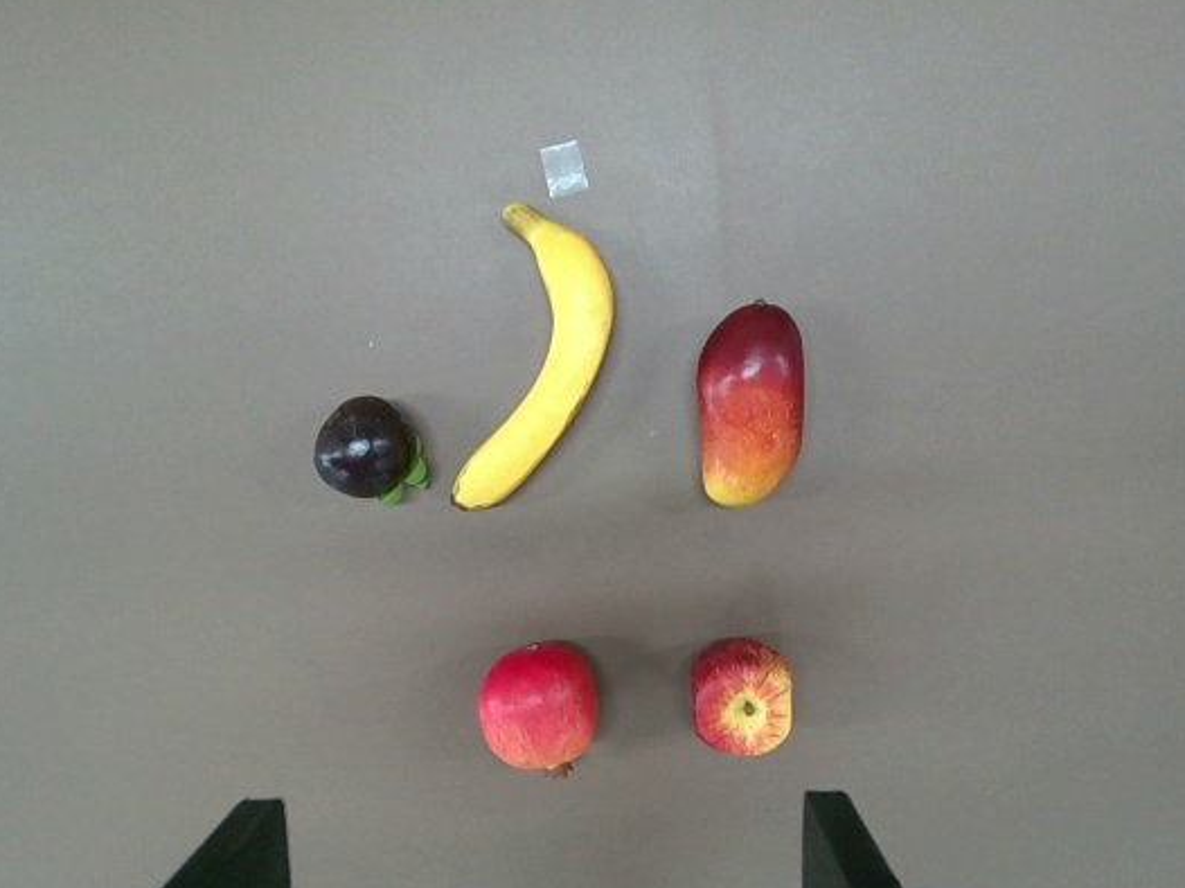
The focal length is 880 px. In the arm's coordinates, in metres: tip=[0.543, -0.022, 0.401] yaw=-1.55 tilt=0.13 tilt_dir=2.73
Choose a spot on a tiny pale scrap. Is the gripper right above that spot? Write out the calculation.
Tiny pale scrap: pixel (564, 165)
Where the gripper would land: (624, 452)
Error right in the image ≈ -0.033 m
Error up in the image ≈ 0.177 m
Image right, in the arm's axes = (cos(yaw), sin(yaw)) = (cos(-1.55), sin(-1.55)) = (0.021, -1.000)
Image up, in the arm's axes = (-sin(yaw), cos(yaw)) = (1.000, 0.021)
Move = error right * image right + error up * image up = -0.033 * (0.021, -1.000) + 0.177 * (1.000, 0.021) = (0.176, 0.037) m
Target = tip + move = (0.543, -0.022) + (0.176, 0.037) = (0.719, 0.015) m
Length of the move = sqrt(0.176^2 + 0.037^2) = 0.180 m
Lined up (within 0.02 m)? 0.180 >= 0.02, so no
